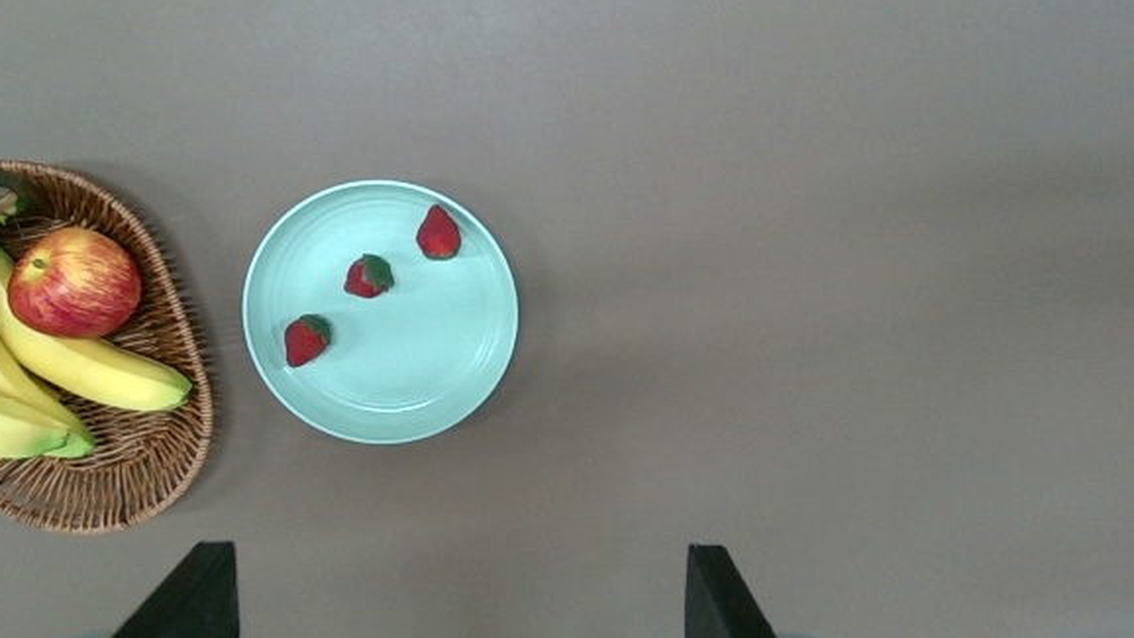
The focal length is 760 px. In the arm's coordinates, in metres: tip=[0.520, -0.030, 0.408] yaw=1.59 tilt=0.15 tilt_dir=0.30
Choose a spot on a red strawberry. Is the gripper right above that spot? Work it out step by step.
Red strawberry: at (438, 236)
Where the gripper would land: (474, 233)
Error right in the picture ≈ -0.025 m
Error up in the picture ≈ -0.001 m
Picture right, in the arm's axes = (cos(yaw), sin(yaw)) = (cos(1.59), sin(1.59)) = (-0.019, 1.000)
Picture up, in the arm's axes = (-sin(yaw), cos(yaw)) = (-1.000, -0.019)
Move = error right × picture right + error up × picture up = -0.025 × (-0.019, 1.000) + (-0.001) × (-1.000, -0.019) = (0.001, -0.025) m
Target = tip + move = (0.520, -0.030) + (0.001, -0.025) = (0.521, -0.055) m
Distance to move = √(0.001² + (-0.025)²) = 0.025 m
Lined up (within 0.02 m)? 0.025 ≥ 0.02, so no
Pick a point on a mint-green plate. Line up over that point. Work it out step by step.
Mint-green plate: at (416, 358)
Where the gripper would land: (474, 233)
Error right in the picture ≈ -0.046 m
Error up in the picture ≈ -0.096 m
Picture right, in the arm's axes = (cos(yaw), sin(yaw)) = (cos(1.59), sin(1.59)) = (-0.019, 1.000)
Picture up, in the arm's axes = (-sin(yaw), cos(yaw)) = (-1.000, -0.019)
Move = error right × picture right + error up × picture up = -0.046 × (-0.019, 1.000) + (-0.096) × (-1.000, -0.019) = (0.097, -0.044) m
Target = tip + move = (0.520, -0.030) + (0.097, -0.044) = (0.617, -0.074) m
Distance to move = √(0.097² + (-0.044)²) = 0.107 m
Lined up already (within 0.02 m)? 0.107 ≥ 0.02, so no
